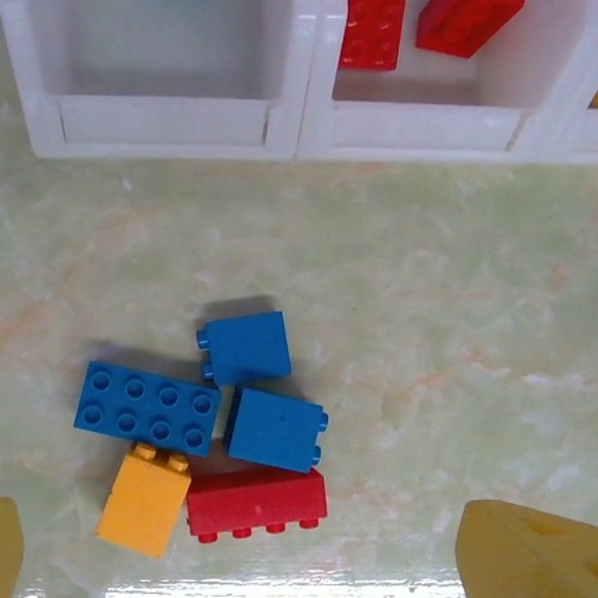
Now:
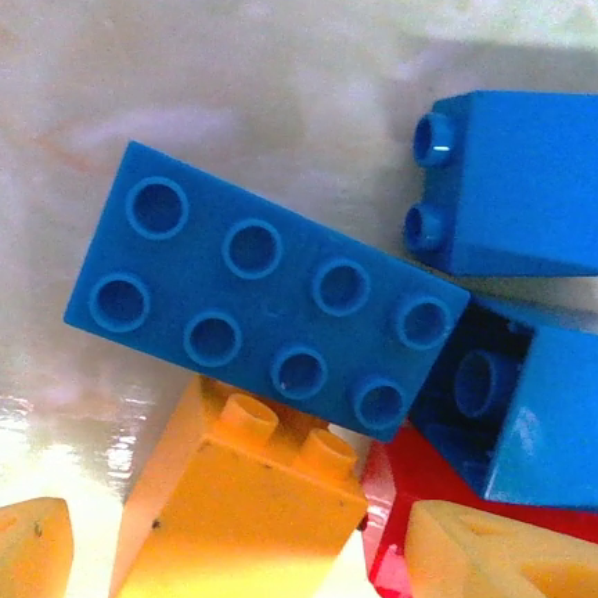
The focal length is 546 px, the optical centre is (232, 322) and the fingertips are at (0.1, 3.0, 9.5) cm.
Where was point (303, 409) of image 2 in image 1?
[165, 445]
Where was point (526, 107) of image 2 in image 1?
[227, 324]
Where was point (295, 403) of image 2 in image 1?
[162, 443]
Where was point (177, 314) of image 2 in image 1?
[113, 417]
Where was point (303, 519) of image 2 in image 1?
[165, 488]
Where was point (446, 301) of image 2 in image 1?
[210, 395]
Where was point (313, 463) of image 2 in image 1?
[169, 465]
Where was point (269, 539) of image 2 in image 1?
[153, 498]
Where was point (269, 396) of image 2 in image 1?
[152, 442]
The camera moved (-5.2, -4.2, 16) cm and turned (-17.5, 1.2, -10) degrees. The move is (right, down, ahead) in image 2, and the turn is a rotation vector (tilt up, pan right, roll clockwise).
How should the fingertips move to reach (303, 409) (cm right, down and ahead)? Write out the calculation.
Same point in image 1: (165, 445)
Lens distortion: small
Without the rotation = (165, 445) rotated by (17.5, -1.2, 10) degrees = (149, 263)
Shift in x = 149 − 303 = -154 px
Pixels from centre = 149 − 232 = -83 px
Depth = (focal length × move right − pixels from centre × move ahead) ÷ shift = (546 × (-5.2) − (-83) × 16) ÷ (-154) = (-2839.2 − (-1328)) ÷ (-154) = -1511.2 ÷ (-154) = 9.8 cm
Right of the camera = (x − centre x) × depth ÷ focal length = (303 − 232) × 9.8 ÷ 546 = 1.3 cm
Down from the camera = (y − centre y) × depth ÷ focal length = (409 − 322) × 9.8 ÷ 546 = 1.6 cm
Offset = (right, down, depth) − fingertips = (1.3, 1.6, 9.8) − (0.1, 3.0, 9.5) = (1.2, -1.4, 0.3) cm
Would the fingertips close on that exact spot? maybe
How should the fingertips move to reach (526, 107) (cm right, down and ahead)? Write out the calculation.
Same point in image 1: (227, 324)
Lens distortion: small
Without the rotation = (227, 324) rotated by (17.5, -1.2, 10) degrees = (230, 151)
Shift in x = 230 − 526 = -296 px
Pixels from centre = 230 − 232 = -2 px
Depth = (focal length × move right − pixels from centre × move ahead) ÷ shift = (546 × (-5.2) − (-2) × 16) ÷ (-296) = (-2839.2 − (-32)) ÷ (-296) = -2807.2 ÷ (-296) = 9.5 cm
Right of the camera = (x − centre x) × depth ÷ focal length = (526 − 232) × 9.5 ÷ 546 = 5.1 cm
Down from the camera = (y − centre y) × depth ÷ focal length = (107 − 322) × 9.5 ÷ 546 = -3.7 cm
Offset = (right, down, depth) − fingertips = (5.1, -3.7, 9.5) − (0.1, 3.0, 9.5) = (5.0, -6.7, 0.0) cm
Would the fingertips close on that exact spot? no
